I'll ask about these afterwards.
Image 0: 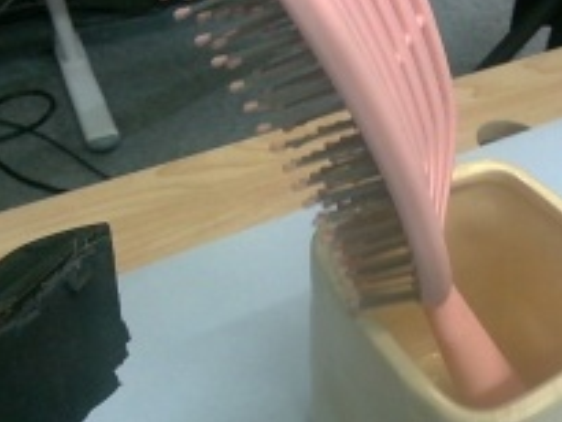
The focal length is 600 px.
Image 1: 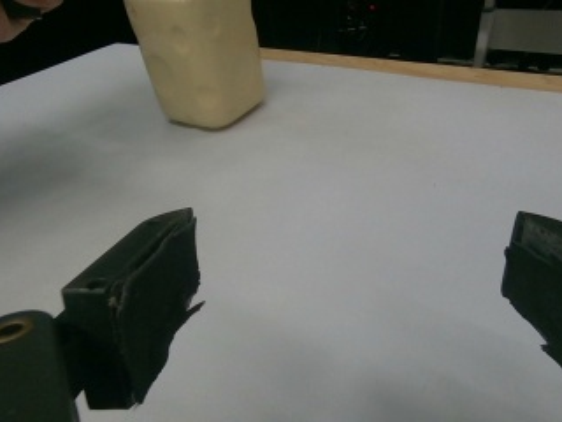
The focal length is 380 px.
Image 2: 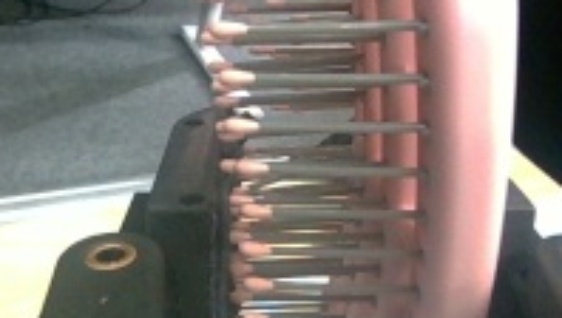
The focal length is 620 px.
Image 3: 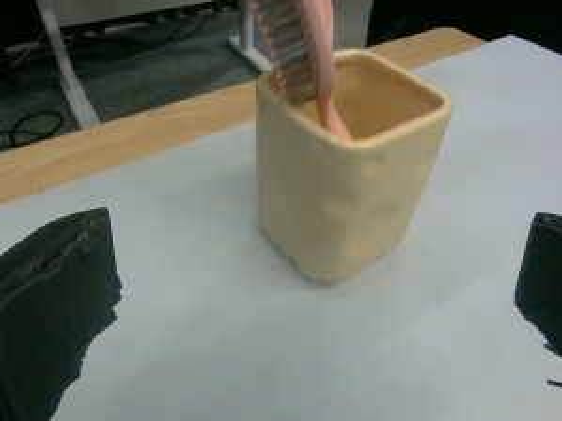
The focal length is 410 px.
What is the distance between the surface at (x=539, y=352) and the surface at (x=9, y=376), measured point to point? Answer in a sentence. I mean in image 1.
Measured in 3D, the distance from the surface at (x=539, y=352) to the surface at (x=9, y=376) is 0.182 meters.
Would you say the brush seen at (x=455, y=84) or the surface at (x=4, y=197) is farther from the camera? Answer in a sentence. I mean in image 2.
Out of the brush seen at (x=455, y=84) and the surface at (x=4, y=197), the one further from the camera is the surface at (x=4, y=197).
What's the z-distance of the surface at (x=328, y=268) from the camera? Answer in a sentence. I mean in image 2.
From where the picture was taken, the surface at (x=328, y=268) is about 0.085 meters away.
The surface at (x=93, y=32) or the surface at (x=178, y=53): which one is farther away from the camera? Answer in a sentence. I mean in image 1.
Seen from the camera, of the surface at (x=93, y=32) and the surface at (x=178, y=53) the further one is the surface at (x=93, y=32).
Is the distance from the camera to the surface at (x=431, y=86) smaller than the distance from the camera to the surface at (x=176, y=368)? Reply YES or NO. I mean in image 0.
YES.
